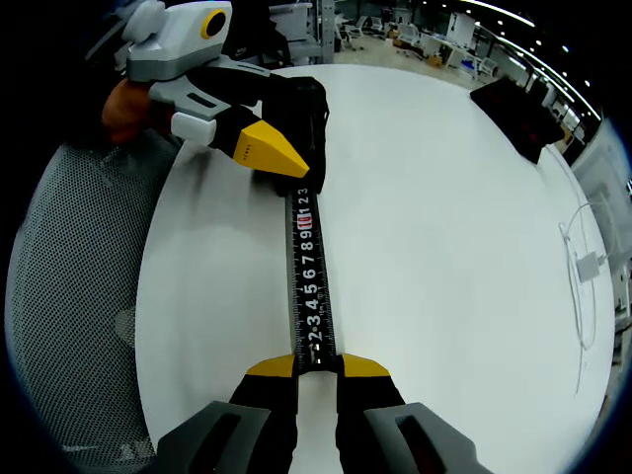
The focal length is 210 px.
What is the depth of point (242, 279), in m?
0.15
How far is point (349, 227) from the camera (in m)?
0.16
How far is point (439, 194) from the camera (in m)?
0.18
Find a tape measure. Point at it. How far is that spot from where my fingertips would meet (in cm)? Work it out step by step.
Where the fingertips would meet: at (323, 346), depth ≈ 12.5 cm
Tape measure: at (310, 303), depth ≈ 11.8 cm
Ahead = object depth - fingertip depth = 11.8 - 12.5 = -0.7 cm
Right of the fingertips ≈ -0.8 cm
Down from the fingertips ≈ -3.1 cm
Distance = sqrt(ahead^2 + right^2 + down^2) = sqrt((-0.7)^2 + (-0.8)^2 + (-3.1)^2) = 3.3 cm
